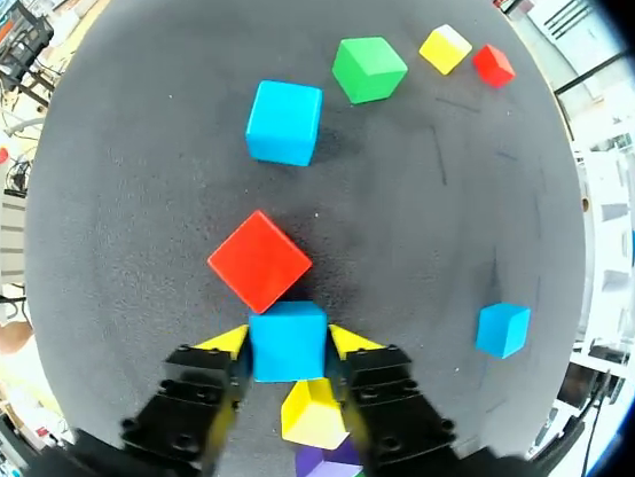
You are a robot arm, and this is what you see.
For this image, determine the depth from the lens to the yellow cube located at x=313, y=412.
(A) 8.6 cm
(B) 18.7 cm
(A) 8.6 cm
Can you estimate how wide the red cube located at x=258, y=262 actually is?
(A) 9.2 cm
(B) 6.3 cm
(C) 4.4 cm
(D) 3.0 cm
(D) 3.0 cm
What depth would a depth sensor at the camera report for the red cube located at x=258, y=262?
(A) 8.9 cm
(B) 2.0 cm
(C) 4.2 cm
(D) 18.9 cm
(A) 8.9 cm
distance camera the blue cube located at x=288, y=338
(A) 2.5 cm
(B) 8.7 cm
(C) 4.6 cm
(B) 8.7 cm
